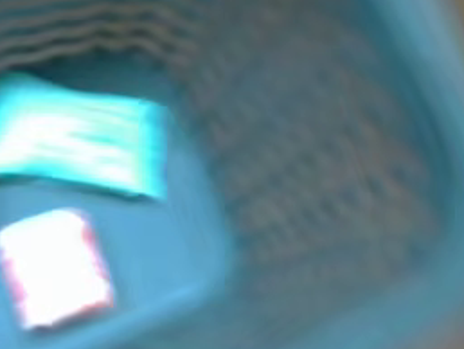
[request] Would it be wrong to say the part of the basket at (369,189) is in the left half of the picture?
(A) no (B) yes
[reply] B
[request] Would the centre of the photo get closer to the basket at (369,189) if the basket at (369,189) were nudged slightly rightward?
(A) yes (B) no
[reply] B
